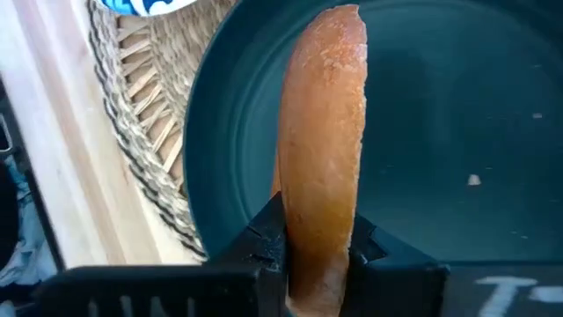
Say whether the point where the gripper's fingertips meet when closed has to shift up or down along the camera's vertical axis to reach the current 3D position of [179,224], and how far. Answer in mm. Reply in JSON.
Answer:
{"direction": "down", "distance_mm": 32}

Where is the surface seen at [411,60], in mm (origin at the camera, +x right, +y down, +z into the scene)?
(55, -40, 120)

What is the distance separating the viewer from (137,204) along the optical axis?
9.15 inches

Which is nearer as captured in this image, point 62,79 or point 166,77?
point 166,77

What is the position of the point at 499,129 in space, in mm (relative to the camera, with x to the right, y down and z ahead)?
(85, -10, 110)

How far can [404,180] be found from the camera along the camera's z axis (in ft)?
0.419

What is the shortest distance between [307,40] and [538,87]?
0.093 meters

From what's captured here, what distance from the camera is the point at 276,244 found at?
0.066m

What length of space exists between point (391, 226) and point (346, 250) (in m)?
0.075

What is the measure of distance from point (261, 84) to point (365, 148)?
6.1 cm

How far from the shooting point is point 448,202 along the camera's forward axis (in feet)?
0.397

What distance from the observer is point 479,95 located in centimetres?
11.1

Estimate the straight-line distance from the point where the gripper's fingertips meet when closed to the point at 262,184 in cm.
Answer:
5.3

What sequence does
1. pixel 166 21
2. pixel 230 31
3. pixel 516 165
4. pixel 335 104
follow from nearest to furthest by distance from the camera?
pixel 335 104, pixel 516 165, pixel 230 31, pixel 166 21

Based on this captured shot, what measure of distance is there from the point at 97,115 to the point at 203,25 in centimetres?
13.3

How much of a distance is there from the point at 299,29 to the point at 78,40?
0.696 feet

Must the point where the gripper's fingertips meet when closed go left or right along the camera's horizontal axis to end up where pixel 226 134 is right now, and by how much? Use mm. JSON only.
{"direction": "left", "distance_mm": 40}

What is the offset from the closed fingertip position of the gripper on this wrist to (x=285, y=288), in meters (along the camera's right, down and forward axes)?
(-0.009, 0.018, -0.031)

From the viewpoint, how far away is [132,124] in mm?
219

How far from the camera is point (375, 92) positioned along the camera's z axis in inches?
5.04

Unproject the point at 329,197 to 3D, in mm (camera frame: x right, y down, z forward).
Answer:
(11, 9, 64)

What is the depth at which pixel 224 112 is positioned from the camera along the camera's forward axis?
0.154 metres

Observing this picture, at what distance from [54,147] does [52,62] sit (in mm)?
80

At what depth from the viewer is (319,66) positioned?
6.2 centimetres

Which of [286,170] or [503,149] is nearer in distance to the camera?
[286,170]

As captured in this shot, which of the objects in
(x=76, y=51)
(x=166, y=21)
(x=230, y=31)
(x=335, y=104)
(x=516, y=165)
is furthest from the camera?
(x=76, y=51)

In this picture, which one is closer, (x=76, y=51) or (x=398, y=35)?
(x=398, y=35)
